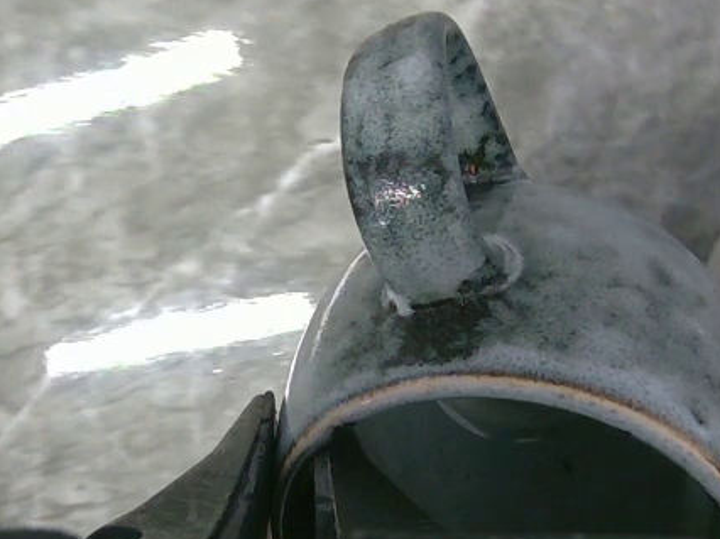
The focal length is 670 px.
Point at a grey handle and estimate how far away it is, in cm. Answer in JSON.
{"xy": [421, 129], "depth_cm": 8.9}
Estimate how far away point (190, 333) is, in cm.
23.9
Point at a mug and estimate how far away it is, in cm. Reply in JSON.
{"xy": [541, 367], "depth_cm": 9.2}
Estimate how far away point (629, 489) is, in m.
0.145
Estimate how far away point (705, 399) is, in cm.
9.8
